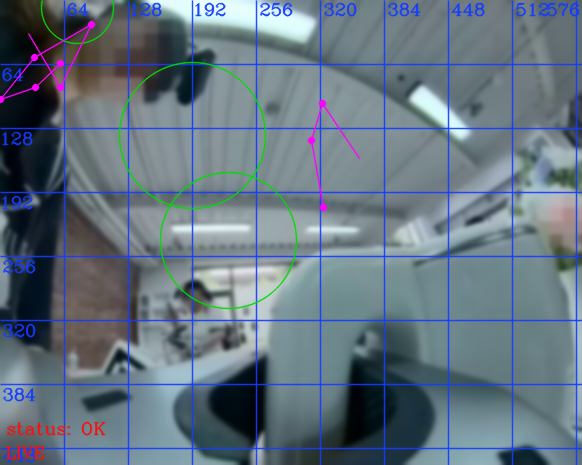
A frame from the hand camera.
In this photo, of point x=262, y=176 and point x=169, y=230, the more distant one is point x=169, y=230.
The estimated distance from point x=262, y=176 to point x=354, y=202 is 1.8 meters.
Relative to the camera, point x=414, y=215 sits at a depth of 3.7 meters.
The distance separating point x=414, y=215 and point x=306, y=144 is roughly 3.2 meters.
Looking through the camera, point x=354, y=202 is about 3.3 meters away.
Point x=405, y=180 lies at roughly 2.9 meters from the camera.
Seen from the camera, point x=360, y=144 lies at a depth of 2.2 meters.
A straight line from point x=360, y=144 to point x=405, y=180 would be 1.4 meters long.
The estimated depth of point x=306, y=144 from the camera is 2.1 meters.
